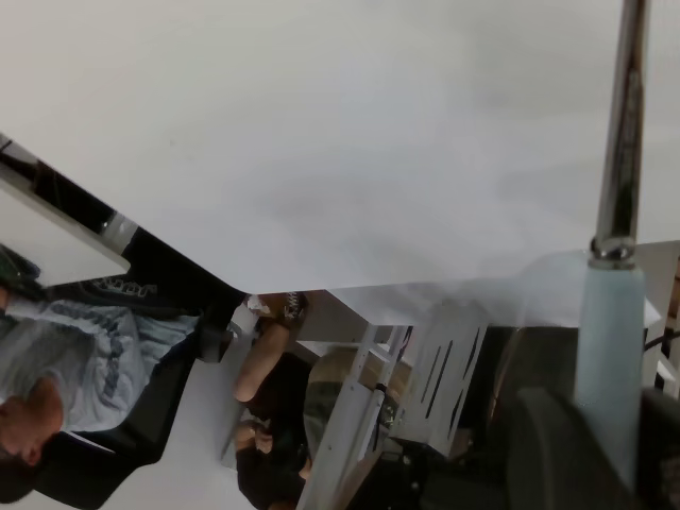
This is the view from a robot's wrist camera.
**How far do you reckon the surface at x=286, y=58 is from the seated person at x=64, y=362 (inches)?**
57.6 inches

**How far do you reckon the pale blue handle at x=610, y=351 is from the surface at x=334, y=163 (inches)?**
13.8 inches

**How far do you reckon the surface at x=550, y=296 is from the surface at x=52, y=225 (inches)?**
33.1 inches

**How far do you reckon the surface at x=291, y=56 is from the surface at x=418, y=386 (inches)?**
39.1 inches

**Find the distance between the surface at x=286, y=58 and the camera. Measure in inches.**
14.8 inches

